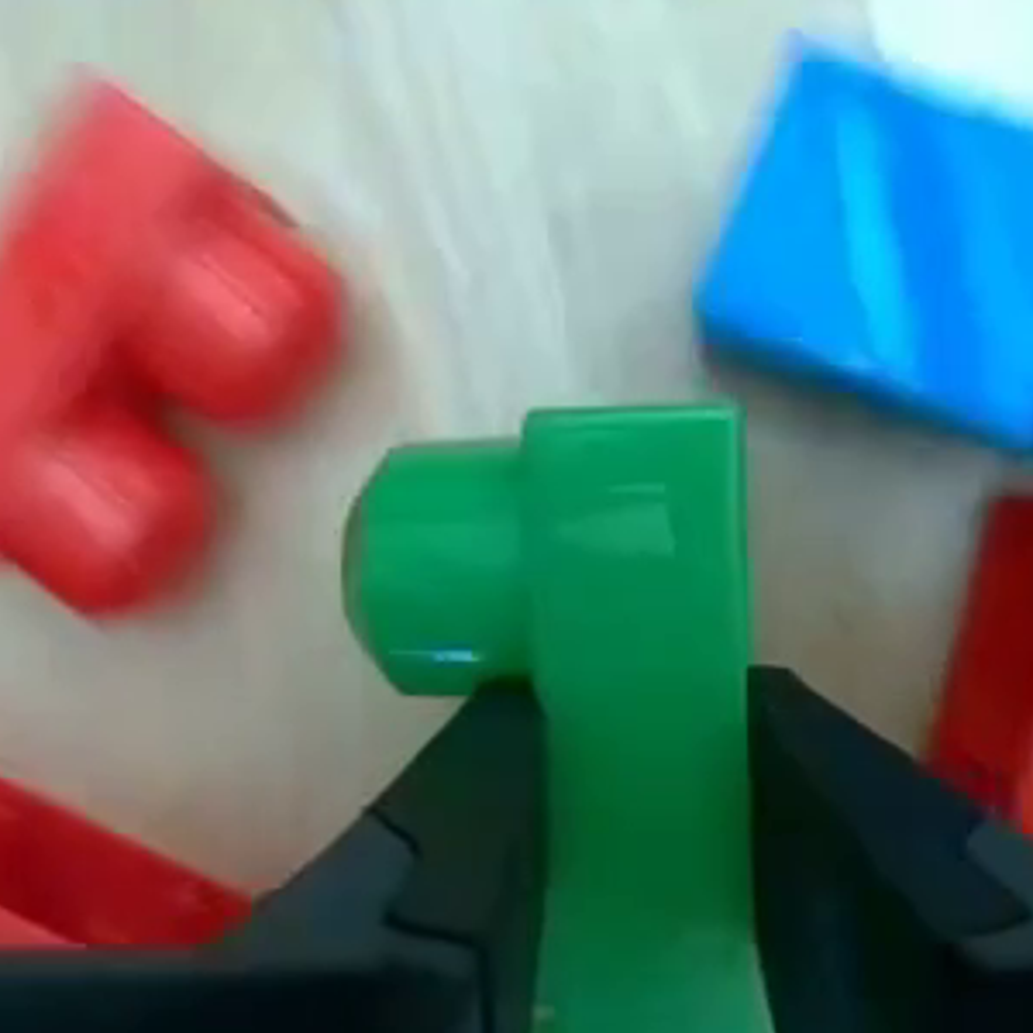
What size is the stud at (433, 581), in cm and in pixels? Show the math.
Actual size ≈ 2.4 cm
Endpoints: (429, 444), (437, 692)
Size in the image = √((437 - 429)² + (692 - 444)²) = 248 px
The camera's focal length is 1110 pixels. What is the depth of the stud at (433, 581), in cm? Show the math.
Distance from the camera = focal length · actual size / size in the image = 1110 · 2.4 / 248 = 10.7 cm
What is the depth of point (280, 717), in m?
0.161
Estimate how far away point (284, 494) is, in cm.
16.0
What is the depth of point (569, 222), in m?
0.152
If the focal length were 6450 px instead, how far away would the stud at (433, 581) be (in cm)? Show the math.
Distance from the camera = focal length · actual size / size in the image = 6450 · 2.4 / 248 = 62.4 cm
